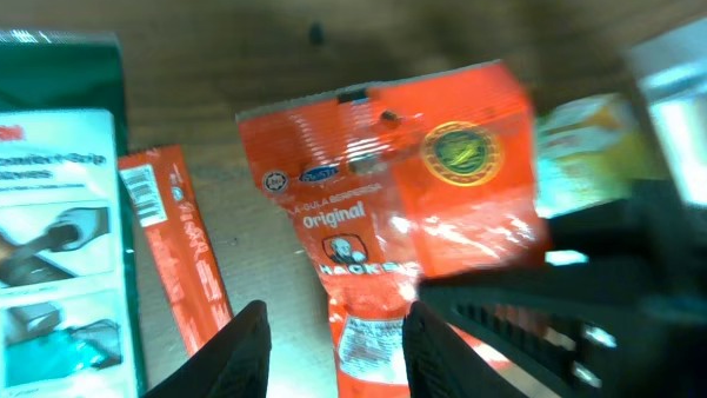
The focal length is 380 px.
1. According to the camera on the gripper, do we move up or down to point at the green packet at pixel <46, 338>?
Direction: down.
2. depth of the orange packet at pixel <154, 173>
Its depth is about 0.209 m.
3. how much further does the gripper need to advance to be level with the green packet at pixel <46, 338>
It's 0.061 m.
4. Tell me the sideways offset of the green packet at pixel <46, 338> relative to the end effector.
Should be 0.138 m to the left.
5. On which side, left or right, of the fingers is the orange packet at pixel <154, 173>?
Left, I think.
